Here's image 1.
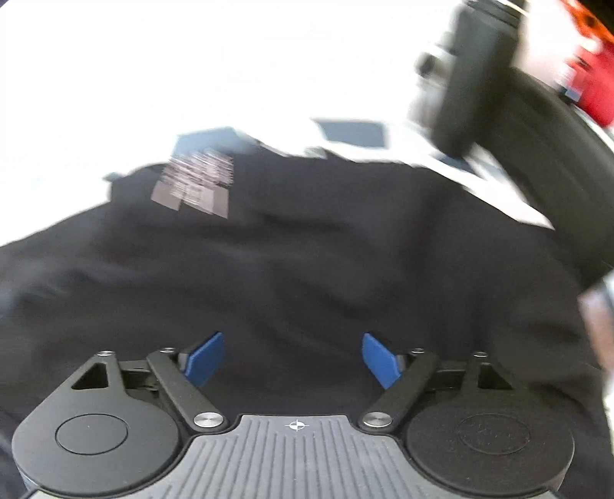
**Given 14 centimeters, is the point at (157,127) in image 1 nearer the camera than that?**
no

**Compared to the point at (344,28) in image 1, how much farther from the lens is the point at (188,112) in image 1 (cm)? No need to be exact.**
It's 7 centimeters deeper.

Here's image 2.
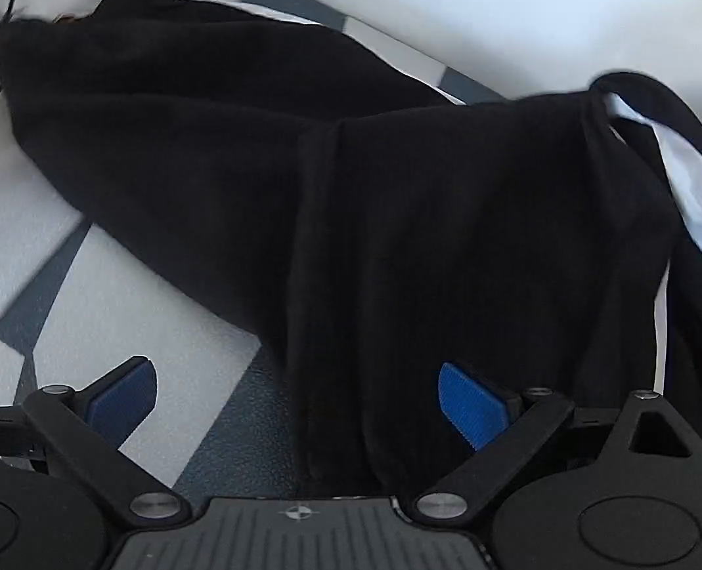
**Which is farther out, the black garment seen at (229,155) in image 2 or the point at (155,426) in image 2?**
That's the black garment seen at (229,155) in image 2.

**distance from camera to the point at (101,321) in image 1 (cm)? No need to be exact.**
The depth is 14 centimeters.

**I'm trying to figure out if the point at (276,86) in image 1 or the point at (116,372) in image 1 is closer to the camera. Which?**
The point at (116,372) in image 1 is nearer the lens.

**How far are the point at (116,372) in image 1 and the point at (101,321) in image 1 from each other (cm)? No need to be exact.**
9 centimeters or so.

